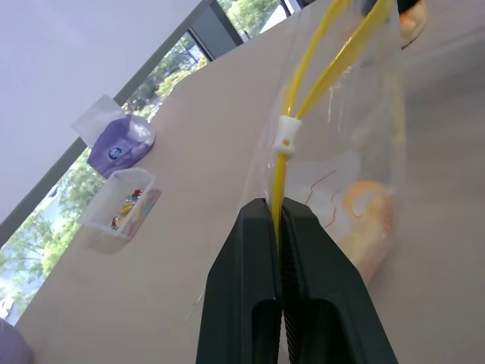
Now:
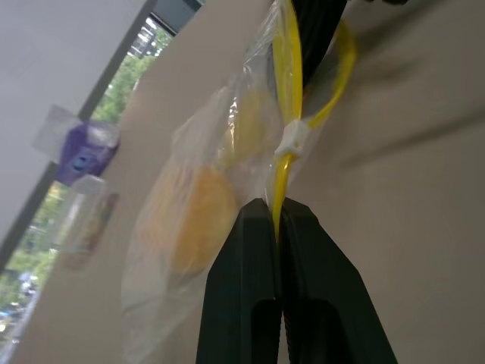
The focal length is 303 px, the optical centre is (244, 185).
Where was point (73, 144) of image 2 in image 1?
[114, 134]
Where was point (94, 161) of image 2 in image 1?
[128, 154]
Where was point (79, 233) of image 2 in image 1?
[120, 219]
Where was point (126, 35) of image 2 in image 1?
[163, 40]
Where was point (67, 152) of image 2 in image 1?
[107, 140]
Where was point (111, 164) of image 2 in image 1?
[142, 160]
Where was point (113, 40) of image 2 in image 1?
[151, 43]
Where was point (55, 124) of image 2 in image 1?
[100, 113]
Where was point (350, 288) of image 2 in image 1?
on the gripper
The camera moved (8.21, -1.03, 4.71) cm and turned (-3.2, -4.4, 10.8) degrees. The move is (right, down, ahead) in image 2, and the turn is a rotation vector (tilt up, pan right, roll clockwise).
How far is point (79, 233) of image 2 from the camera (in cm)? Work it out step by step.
Same point in image 1: (120, 219)
Lens distortion: small
Without the rotation = (120, 219) rotated by (3.2, 4.4, -10.8) degrees = (154, 221)
Disparity in x = 154 - 79 = 75 px
Pixels from centre = 154 - 244 = -90 px
Depth = (focal length * move right - pixels from centre * move ahead) / disparity = (303 * 8.21 - (-90) * 4.71) / 75 = (2487.63 - (-423.9)) / 75 = 2911.53 / 75 = 38.8 cm
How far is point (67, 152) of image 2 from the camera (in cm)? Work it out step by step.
Same point in image 1: (107, 140)
Lens distortion: small
Without the rotation = (107, 140) rotated by (3.2, 4.4, -10.8) degrees = (126, 148)
Disparity in x = 126 - 67 = 59 px
Pixels from centre = 126 - 244 = -118 px
Depth = (focal length * move right - pixels from centre * move ahead) / disparity = (303 * 8.21 - (-118) * 4.71) / 59 = (2487.63 - (-555.78)) / 59 = 3043.41 / 59 = 51.6 cm
